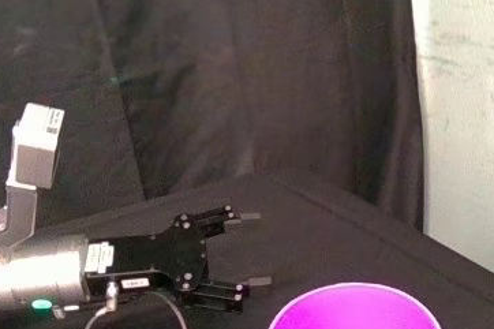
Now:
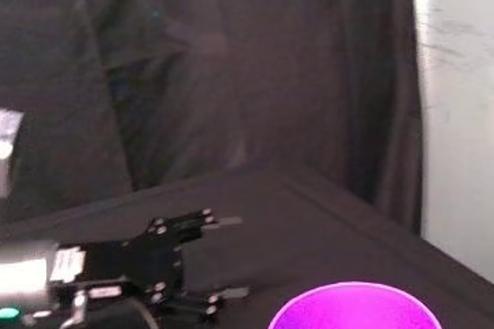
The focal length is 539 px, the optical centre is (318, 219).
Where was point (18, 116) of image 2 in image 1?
[61, 113]
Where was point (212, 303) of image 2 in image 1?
[238, 291]
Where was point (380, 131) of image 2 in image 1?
[381, 140]
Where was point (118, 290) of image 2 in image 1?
[146, 281]
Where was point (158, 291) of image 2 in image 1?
[187, 281]
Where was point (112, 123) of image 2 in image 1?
[125, 134]
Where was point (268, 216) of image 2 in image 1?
[278, 220]
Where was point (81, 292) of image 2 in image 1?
[112, 283]
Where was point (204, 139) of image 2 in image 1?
[213, 149]
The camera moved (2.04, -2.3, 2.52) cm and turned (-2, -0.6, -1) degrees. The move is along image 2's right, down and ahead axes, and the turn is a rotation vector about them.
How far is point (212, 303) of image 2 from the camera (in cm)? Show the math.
Match in image 1: (238, 291)
Lens distortion: small
With the camera's turn undone = (238, 291) rotated by (2, 0.6, 1) degrees = (243, 270)
Parallax in y = 270 - 303 = -33 px
Pixels from centre = 270 - 219 = 51 px
Depth = (focal length * move down - pixels from centre * move ahead) / parallax = (539 * (-2.3) - 51 * 2.52) / (-33) = (-1239.7 - 128.52) / (-33) = -1368.22 / (-33) = 41.5 cm
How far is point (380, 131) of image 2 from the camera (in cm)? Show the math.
Match in image 1: (381, 140)
Lens distortion: small
With the camera's turn undone = (381, 140) rotated by (2, 0.6, 1) degrees = (389, 122)
Parallax in x = 389 - 380 = 9 px, too small to triangulate
Depth by eye: about 101.3 cm
